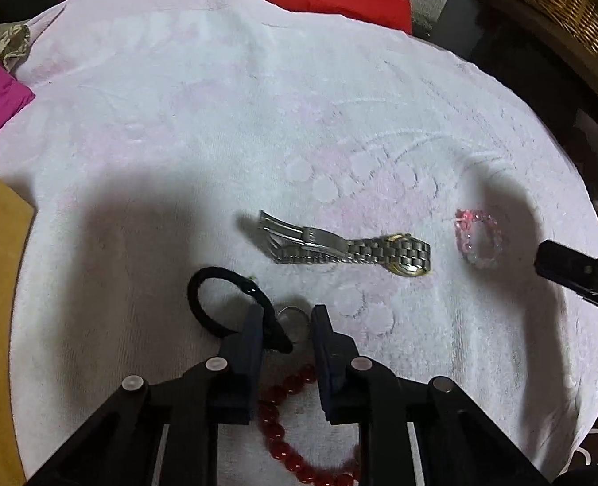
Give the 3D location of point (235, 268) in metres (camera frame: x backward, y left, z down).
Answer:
(-0.132, 0.031, 0.013)

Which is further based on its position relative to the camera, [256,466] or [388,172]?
[388,172]

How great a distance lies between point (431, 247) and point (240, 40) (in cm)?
28.5

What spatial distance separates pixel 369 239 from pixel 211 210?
0.088 m

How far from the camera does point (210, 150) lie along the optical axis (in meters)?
0.160

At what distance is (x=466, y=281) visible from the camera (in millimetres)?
147

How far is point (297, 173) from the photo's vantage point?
161 mm

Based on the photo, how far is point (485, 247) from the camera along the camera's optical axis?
0.161 m

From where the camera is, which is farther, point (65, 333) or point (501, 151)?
point (501, 151)

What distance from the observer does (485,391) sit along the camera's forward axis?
11.8 cm

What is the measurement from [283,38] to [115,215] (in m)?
0.282

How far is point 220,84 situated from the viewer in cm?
19.6

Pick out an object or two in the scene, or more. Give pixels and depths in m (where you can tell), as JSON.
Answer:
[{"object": "red bead bracelet", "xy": [298, 440]}, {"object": "black elastic hair tie", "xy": [223, 303]}, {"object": "white towelled table", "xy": [240, 117], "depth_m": 0.177}]

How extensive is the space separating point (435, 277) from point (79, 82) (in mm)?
400

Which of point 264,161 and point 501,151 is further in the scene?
point 501,151

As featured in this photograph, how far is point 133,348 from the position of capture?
0.104 meters

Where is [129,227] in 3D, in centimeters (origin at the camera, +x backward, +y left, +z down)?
(-12.9, 9.3, -0.8)

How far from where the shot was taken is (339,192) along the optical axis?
0.522 feet
